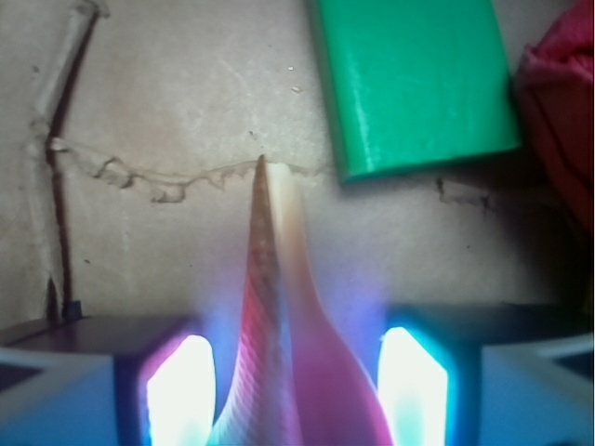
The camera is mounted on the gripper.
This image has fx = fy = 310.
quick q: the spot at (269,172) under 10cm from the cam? yes
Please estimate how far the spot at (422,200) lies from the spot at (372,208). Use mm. 11mm
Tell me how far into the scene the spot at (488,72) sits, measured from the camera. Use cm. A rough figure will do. 5cm
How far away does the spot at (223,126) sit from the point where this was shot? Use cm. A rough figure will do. 6cm
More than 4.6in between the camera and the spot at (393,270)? no
